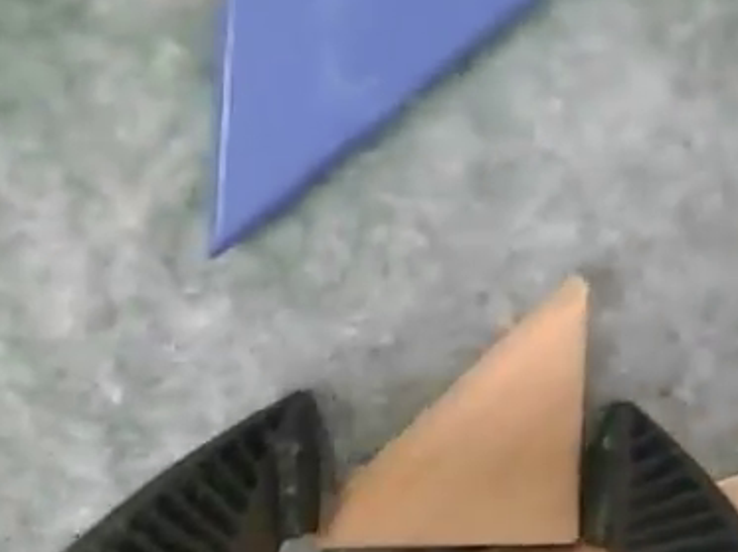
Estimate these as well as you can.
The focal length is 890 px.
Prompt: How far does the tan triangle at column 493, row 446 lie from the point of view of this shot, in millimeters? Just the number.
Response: 111

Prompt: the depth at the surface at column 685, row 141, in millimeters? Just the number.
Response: 107

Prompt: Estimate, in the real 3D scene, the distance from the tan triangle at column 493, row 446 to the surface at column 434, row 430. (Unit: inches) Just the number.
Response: 0.3

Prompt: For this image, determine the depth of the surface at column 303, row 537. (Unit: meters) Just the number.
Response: 0.120

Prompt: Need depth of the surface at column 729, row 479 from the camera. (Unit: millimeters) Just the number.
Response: 118

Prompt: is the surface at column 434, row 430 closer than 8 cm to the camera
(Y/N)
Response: N

